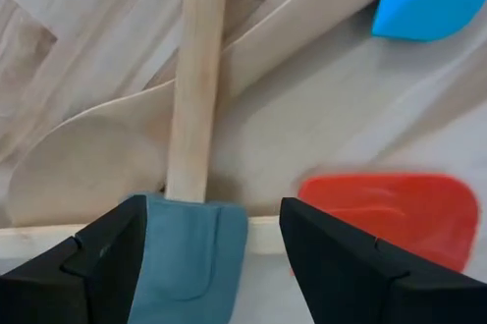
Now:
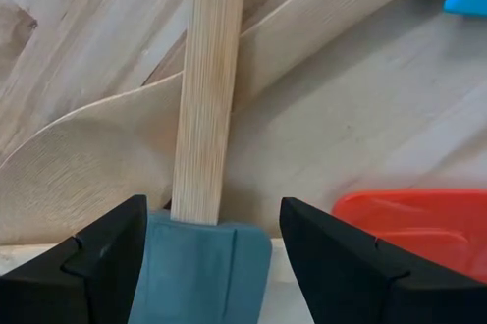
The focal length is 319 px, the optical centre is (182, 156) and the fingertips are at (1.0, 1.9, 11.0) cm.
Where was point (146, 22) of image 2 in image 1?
[147, 39]
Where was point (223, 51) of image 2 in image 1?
[207, 64]
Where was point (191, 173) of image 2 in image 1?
[183, 161]
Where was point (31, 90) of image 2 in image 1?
[50, 93]
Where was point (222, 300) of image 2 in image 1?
[207, 267]
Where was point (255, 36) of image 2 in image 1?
[233, 52]
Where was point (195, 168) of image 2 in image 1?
[186, 158]
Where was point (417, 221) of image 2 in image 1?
[366, 200]
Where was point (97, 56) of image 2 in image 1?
[106, 65]
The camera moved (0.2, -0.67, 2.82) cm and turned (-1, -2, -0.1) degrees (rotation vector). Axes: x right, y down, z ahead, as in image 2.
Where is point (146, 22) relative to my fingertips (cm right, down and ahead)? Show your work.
Match in image 1: (147, 39)
Lens distortion: small
With the camera's turn undone = (147, 39) rotated by (1, 2, 0.1) degrees = (158, 33)
Disparity in x = 158 − 146 = 12 px
Pixels from centre = 158 − 182 = -24 px
Depth = (focal length × move right − pixels from centre × move ahead) / disparity = (319 × 0.2 − (-24) × 2.82) / 12 = (63.8 − (-67.68)) / 12 = 131.48 / 12 = 11.0 cm
Right of the camera = (x − centre x) × depth / focal length = (146 − 182) × 11.0 / 319 = -1.2 cm
Down from the camera = (y − centre y) × depth / focal length = (22 − 156) × 11.0 / 319 = -4.6 cm
Offset = (right, down, depth) − fingertips = (-1.2, -4.6, 11.0) − (1.0, 1.9, 11.0) = (-2.2, -6.5, 0.0) cm
Is that point where the fingertips would close? no
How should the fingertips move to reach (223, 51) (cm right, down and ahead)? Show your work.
Match in image 1: (207, 64)
Lens distortion: small
With the camera's turn undone = (207, 64) rotated by (1, 2, 0.1) degrees = (219, 58)
Disparity in y = 58 − 51 = 7 px, too small to triangulate
Depth by eye ≈ 10.1 cm
Right of the camera = (x − centre x) × depth / focal length = (223 − 182) × 10.1 / 319 = 1.3 cm
Down from the camera = (y − centre y) × depth / focal length = (51 − 156) × 10.1 / 319 = -3.3 cm
Offset = (right, down, depth) − fingertips = (1.3, -3.3, 10.1) − (1.0, 1.9, 11.0) = (0.3, -5.2, -0.9) cm
Is that point where the fingertips would close? no
